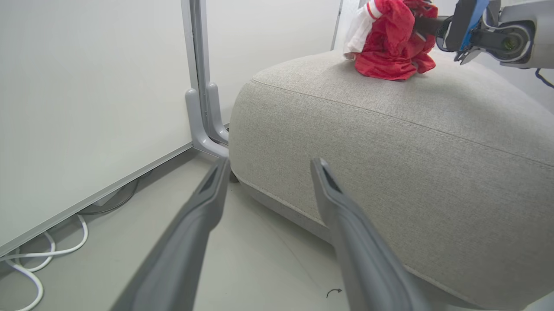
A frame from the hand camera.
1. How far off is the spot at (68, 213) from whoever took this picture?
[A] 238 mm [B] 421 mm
B
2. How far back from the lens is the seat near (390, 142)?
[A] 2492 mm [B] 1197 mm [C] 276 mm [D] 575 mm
C
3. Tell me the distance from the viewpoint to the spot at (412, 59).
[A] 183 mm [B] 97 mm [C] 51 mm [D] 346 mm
D
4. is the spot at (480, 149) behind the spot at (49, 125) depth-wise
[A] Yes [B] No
B
